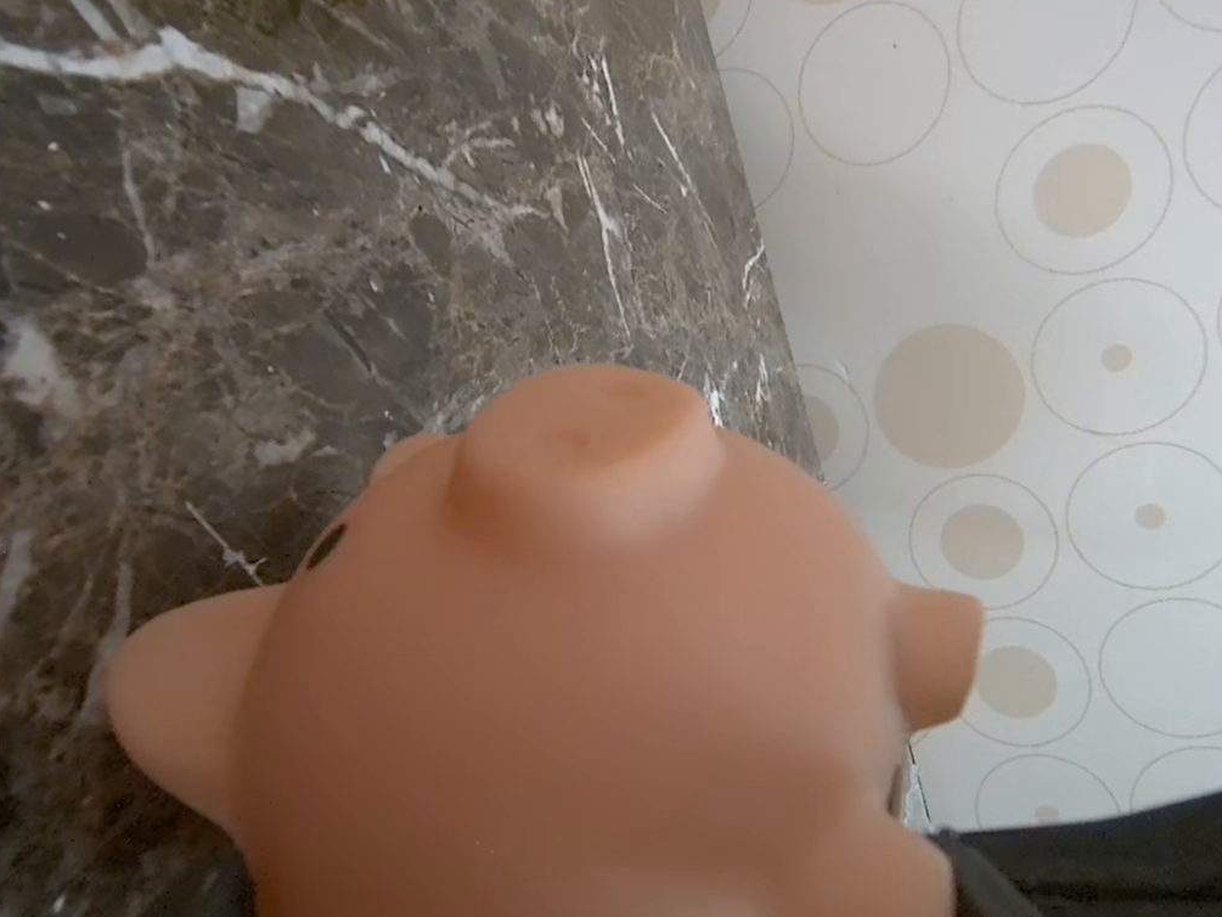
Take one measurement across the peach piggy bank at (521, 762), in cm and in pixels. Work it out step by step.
Physical size: about 9.3 cm
Opposite edges: (136, 762), (899, 762)
Apparent size = 899 - 136 = 763 px
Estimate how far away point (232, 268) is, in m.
0.159
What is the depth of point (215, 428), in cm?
14.8
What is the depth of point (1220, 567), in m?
0.584
